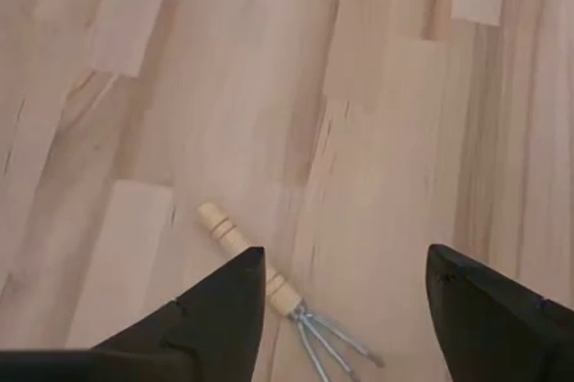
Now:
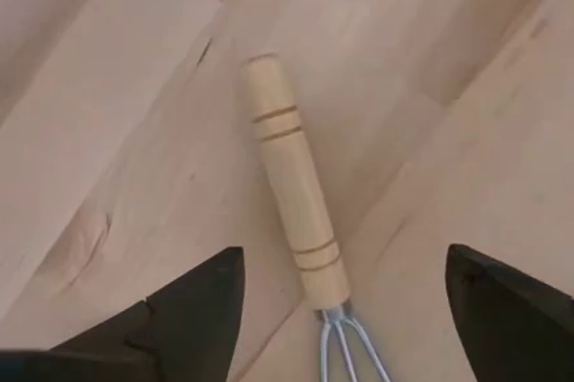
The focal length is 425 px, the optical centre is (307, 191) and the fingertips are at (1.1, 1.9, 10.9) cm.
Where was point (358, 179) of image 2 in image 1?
[277, 241]
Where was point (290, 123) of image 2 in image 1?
[228, 225]
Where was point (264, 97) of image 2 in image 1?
[211, 218]
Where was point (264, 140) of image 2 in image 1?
[220, 238]
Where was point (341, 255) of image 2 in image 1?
[287, 280]
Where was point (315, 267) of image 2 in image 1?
[273, 291]
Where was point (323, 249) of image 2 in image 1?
[274, 279]
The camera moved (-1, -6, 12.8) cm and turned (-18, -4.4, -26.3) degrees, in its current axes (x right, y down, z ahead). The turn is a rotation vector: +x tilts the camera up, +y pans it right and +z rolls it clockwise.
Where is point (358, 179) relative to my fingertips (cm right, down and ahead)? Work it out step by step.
In image 1: (277, 241)
Lens distortion: small
With the camera's turn undone = (277, 241) rotated by (18, 4.4, 26.3) degrees = (320, 99)
Shift in y = 99 - 179 = -80 px
Pixels from centre = 99 - 191 = -92 px
Depth = (focal length × move down - pixels from centre × move ahead) / shift = (425 × (-6) - (-92) × 12.8) / (-80) = (-2550 - (-1177.6)) / (-80) = -1372.4 / (-80) = 17.2 cm
Right of the camera = (x - centre x) × depth / focal length = (358 - 307) × 17.2 / 425 = 2.1 cm
Down from the camera = (y - centre y) × depth / focal length = (179 - 191) × 17.2 / 425 = -0.5 cm
Offset = (right, down, depth) - fingertips = (2.1, -0.5, 17.2) - (1.1, 1.9, 10.9) = (1.0, -2.4, 6.3) cm
Is that point where the fingertips would close? no
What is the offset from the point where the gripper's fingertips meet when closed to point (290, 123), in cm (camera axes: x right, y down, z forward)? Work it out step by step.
In image 1: (228, 225)
Lens distortion: small
With the camera's turn undone = (228, 225) rotated by (18, 4.4, 26.3) degrees = (282, 62)
Shift in y = 62 - 123 = -61 px
Pixels from centre = 62 - 191 = -129 px
Depth = (focal length × move down - pixels from centre × move ahead) / shift = (425 × (-6) - (-129) × 12.8) / (-61) = (-2550 - (-1651.2)) / (-61) = -898.8 / (-61) = 14.7 cm
Right of the camera = (x - centre x) × depth / focal length = (290 - 307) × 14.7 / 425 = -0.6 cm
Down from the camera = (y - centre y) × depth / focal length = (123 - 191) × 14.7 / 425 = -2.4 cm
Offset = (right, down, depth) - fingertips = (-0.6, -2.4, 14.7) - (1.1, 1.9, 10.9) = (-1.7, -4.3, 3.8) cm
Is that point where the fingertips would close? no
